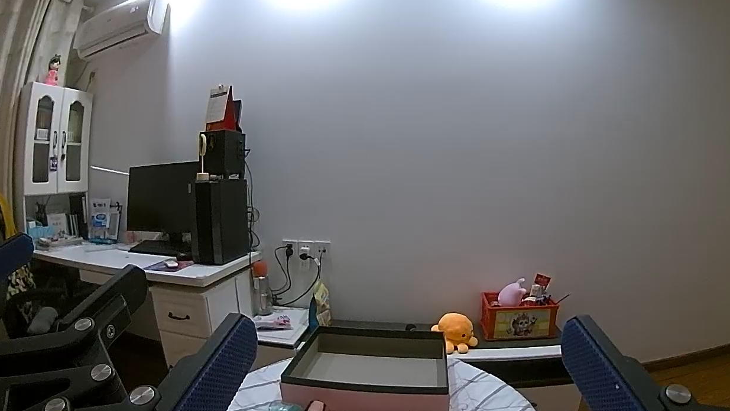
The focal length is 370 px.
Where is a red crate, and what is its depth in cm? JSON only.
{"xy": [519, 320], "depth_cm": 148.0}
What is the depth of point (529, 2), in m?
1.577
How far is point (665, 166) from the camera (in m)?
1.607
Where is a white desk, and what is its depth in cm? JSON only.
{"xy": [195, 275], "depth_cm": 121.6}
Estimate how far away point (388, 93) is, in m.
1.645
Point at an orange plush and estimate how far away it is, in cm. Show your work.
Pixel: (457, 330)
Edge pixels: (443, 314), (468, 351)
Span in pixels = √((468 − 443)² + (351 − 314)²) = 45 px
Real span ≈ 18.3 cm
Depth = focal length × real span ÷ span in pixels = 370 × 18.3 ÷ 45 = 150.5 cm
